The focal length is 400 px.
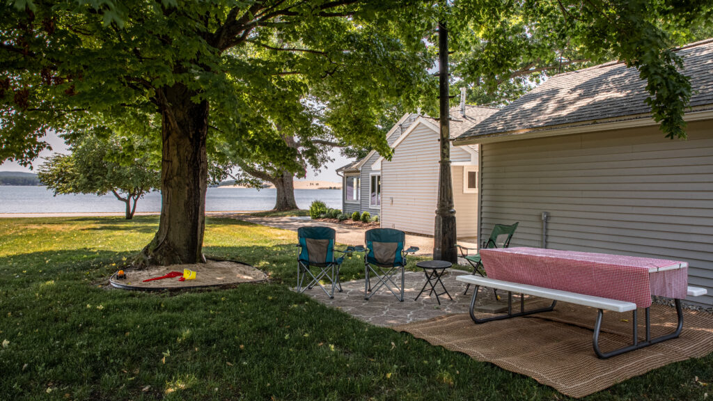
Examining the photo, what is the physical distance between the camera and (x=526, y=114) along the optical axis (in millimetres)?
8164

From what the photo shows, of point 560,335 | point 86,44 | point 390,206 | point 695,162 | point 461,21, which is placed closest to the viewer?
point 560,335

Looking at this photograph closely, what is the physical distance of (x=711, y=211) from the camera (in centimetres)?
567

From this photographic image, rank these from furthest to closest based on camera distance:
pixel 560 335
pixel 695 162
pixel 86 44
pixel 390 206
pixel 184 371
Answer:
pixel 390 206, pixel 86 44, pixel 695 162, pixel 560 335, pixel 184 371

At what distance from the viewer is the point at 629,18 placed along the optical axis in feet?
16.4

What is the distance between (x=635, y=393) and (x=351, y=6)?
7153 millimetres

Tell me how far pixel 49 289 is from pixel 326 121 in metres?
6.11

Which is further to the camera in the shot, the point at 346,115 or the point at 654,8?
the point at 346,115

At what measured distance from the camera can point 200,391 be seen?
3062 mm

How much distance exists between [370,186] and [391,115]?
1001cm

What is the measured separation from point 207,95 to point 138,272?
148 inches

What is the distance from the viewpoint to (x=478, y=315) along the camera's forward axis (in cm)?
517

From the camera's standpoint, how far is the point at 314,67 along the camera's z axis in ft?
25.0

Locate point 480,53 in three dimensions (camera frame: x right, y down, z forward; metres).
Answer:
(3.03, -3.58, 9.81)

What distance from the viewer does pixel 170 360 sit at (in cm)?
360

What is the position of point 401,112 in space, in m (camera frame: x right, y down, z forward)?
(3.10, -6.07, 27.72)

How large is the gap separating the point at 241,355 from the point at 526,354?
2687mm

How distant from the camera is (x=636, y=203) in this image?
6.52 metres

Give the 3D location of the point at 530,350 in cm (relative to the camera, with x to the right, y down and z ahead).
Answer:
(170, 147, 394)

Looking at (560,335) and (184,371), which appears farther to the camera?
(560,335)

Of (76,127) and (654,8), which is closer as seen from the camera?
(654,8)

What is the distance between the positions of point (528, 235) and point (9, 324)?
830 centimetres

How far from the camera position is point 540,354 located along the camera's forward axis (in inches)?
151
